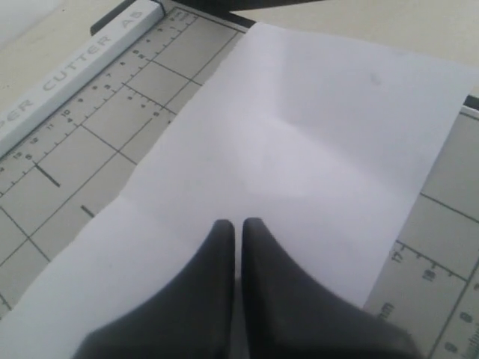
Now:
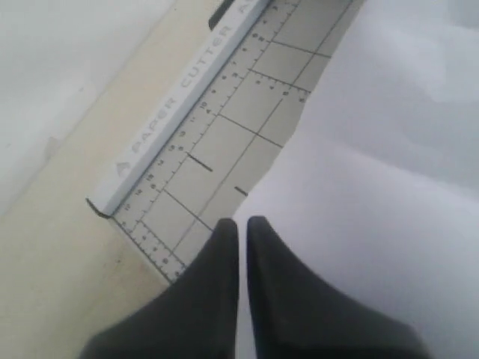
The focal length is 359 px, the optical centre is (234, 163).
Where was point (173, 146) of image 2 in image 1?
[19, 154]
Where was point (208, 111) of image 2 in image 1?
[69, 120]
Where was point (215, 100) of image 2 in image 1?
[80, 110]
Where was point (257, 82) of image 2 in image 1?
[129, 98]
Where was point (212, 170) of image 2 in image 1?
[59, 185]
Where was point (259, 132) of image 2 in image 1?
[121, 150]
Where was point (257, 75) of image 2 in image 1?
[130, 91]
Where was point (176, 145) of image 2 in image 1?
[23, 153]
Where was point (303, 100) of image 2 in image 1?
[170, 122]
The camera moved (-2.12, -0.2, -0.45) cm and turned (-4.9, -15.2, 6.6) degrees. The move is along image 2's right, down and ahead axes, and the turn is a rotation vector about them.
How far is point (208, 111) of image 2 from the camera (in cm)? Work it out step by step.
In image 1: (69, 120)
Lens distortion: small
Corrected for the turn = (69, 120) rotated by (4.9, 15.2, -6.6) degrees = (168, 106)
Parallax in x = 168 − 208 = -40 px
Pixels from centre = 168 − 234 = -66 px
Depth = (focal length × move right − pixels from centre × move ahead) ÷ parallax = (359 × (-2.12) − (-66) × (-0.45)) ÷ (-40) = (-761.08 − 29.7) ÷ (-40) = -790.78 ÷ (-40) = 19.8 cm
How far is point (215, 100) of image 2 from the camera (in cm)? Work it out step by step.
In image 1: (80, 110)
Lens distortion: small
Corrected for the turn = (80, 110) rotated by (4.9, 15.2, -6.6) degrees = (176, 95)
Parallax in x = 176 − 215 = -39 px
Pixels from centre = 176 − 234 = -58 px
Depth = (focal length × move right − pixels from centre × move ahead) ÷ parallax = (359 × (-2.12) − (-58) × (-0.45)) ÷ (-39) = (-761.08 − 26.1) ÷ (-39) = -787.18 ÷ (-39) = 20.2 cm
